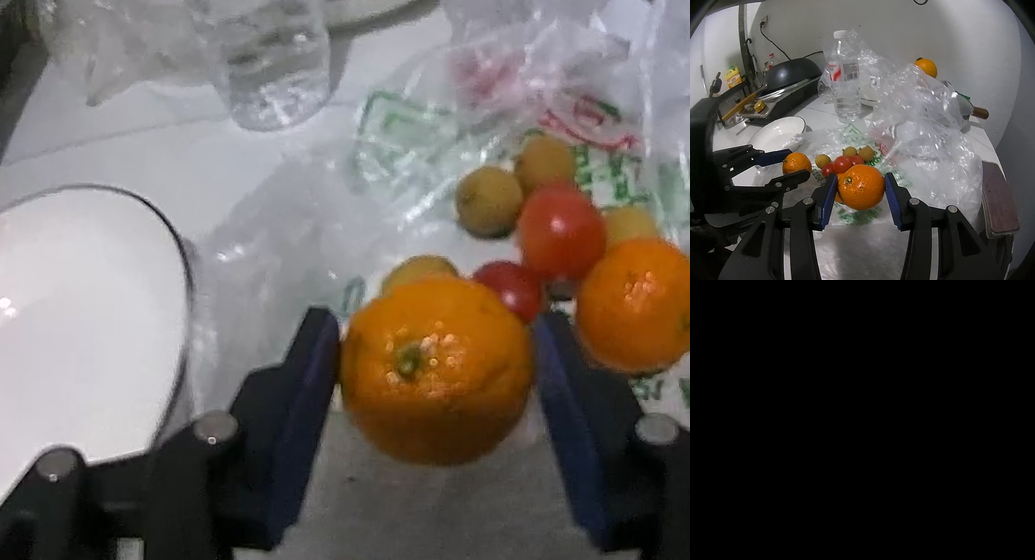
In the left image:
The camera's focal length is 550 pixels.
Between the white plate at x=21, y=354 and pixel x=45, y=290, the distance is 33 mm.
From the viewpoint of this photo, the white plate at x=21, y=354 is 202 mm away.
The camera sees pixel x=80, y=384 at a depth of 187 mm.
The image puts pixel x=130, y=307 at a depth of 203 mm.
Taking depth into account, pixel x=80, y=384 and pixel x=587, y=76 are 229 mm apart.
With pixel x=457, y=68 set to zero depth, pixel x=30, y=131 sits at 130 mm.
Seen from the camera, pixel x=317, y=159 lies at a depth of 208 mm.
